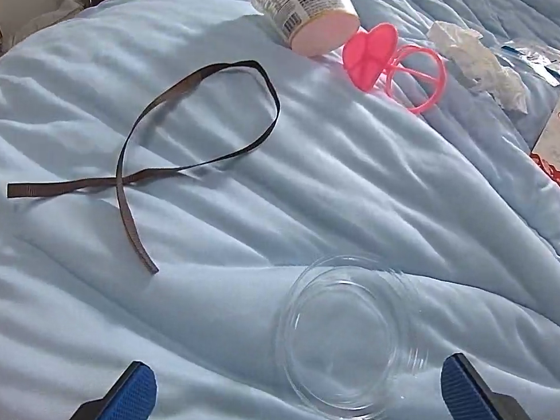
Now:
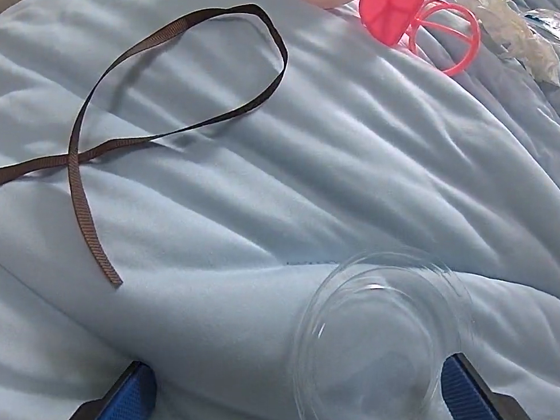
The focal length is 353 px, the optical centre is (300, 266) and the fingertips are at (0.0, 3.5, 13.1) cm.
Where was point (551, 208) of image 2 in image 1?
[500, 224]
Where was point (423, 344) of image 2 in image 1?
[381, 328]
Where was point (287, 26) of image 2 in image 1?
[280, 79]
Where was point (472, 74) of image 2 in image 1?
[444, 107]
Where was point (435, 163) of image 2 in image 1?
[396, 189]
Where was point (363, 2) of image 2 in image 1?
[346, 50]
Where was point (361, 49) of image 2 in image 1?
[340, 95]
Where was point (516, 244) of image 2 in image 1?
[465, 254]
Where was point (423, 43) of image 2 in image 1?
[400, 80]
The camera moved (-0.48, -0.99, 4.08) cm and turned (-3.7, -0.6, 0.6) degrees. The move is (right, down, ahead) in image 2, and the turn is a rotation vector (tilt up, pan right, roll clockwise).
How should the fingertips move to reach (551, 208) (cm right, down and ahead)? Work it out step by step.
Same point in image 1: (500, 224)
Lens distortion: too large to triangulate
Estimated depth ~ 14.8 cm
Right of the camera ~ 13.1 cm
Down from the camera ~ -3.1 cm
From the fingertips = (right, down, depth) - fingertips = (13.1, -3.1, 14.8) - (0.0, 3.5, 13.1) = (13.1, -6.6, 1.7) cm
Would closing now pinch that exact spot? no
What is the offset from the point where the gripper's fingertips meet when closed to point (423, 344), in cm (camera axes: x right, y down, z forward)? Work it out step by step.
Same point in image 1: (381, 328)
Lens distortion: small
With the camera's turn undone = (381, 328) rotated by (3.7, 0.6, -0.6) degrees = (385, 304)
Parallax in y = 304 - 344 = -40 px
Pixels from centre = 304 - 266 = 38 px
Depth = (focal length * move down - pixels from centre * move ahead) / parallax = (353 * (-0.99) - 38 * 4.08) / (-40) = (-349.47 - 155.04) / (-40) = -504.51 / (-40) = 12.6 cm
Right of the camera ~ 4.7 cm
Down from the camera ~ 2.9 cm
From the fingertips = (right, down, depth) - fingertips = (4.7, 2.9, 12.6) - (0.0, 3.5, 13.1) = (4.7, -0.6, -0.5) cm
Would closing now pinch that exact spot? maybe
